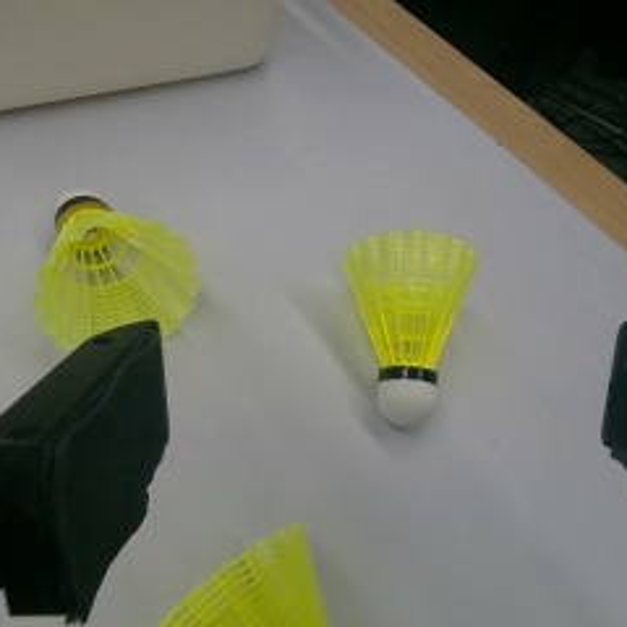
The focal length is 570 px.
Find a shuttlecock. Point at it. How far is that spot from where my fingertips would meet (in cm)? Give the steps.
Where the fingertips would meet: pixel (380, 357), depth ~ 11.2 cm
Shuttlecock: pixel (118, 280), depth ~ 25.8 cm
Forward = object depth - fingertip depth = 25.8 - 11.2 = 14.6 cm
Right of the fingertips ~ -10.7 cm
Down from the fingertips ~ -2.4 cm
Distance = sqrt(forward**2 + right**2 + down**2) = sqrt(14.6**2 + (-10.7)**2 + (-2.4)**2) = 18.3 cm
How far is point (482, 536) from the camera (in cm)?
23.4
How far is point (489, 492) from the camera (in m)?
0.246
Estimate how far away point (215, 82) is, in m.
0.369
